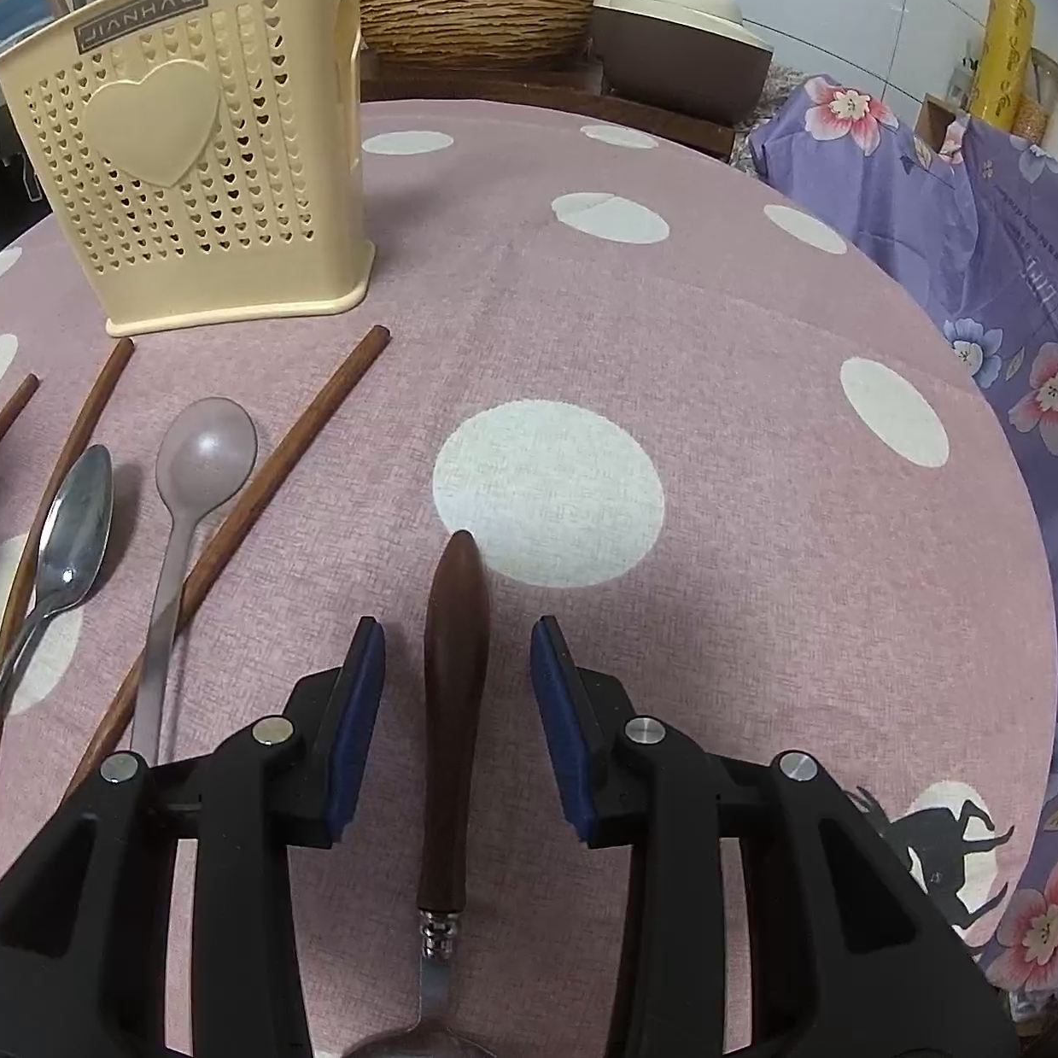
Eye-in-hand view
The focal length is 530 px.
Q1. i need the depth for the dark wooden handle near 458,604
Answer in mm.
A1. 125

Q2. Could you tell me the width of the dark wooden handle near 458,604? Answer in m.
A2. 0.012

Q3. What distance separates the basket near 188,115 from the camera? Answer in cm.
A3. 12.5

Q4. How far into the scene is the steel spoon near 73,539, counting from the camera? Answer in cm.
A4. 12.7

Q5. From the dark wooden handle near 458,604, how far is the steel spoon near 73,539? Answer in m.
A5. 0.116

